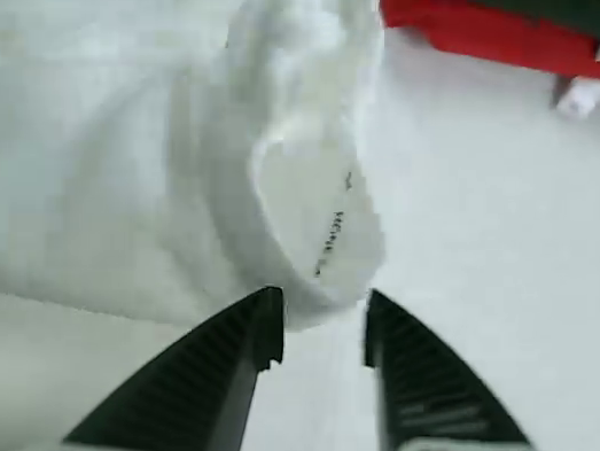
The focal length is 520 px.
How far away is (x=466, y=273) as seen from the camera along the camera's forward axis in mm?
206

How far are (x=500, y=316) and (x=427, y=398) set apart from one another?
13.0 centimetres

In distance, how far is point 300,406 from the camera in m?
0.200

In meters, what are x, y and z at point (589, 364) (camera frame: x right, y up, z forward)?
(0.122, -0.059, 0.216)

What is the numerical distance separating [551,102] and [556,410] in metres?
0.127

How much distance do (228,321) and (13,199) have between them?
0.097 meters

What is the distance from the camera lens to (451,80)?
200 mm

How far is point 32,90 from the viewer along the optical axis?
17.6 cm

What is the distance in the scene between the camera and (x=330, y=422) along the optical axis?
20.2 cm

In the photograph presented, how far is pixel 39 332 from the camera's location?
18.6 cm

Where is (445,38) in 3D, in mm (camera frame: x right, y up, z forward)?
(51, 65, 180)

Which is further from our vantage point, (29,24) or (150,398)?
(29,24)

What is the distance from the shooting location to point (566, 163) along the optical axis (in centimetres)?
20.9

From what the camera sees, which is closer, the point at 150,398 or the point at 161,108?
the point at 150,398

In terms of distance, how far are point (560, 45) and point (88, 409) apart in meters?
0.214

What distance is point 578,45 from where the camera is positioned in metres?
0.184

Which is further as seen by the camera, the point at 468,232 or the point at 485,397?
the point at 468,232
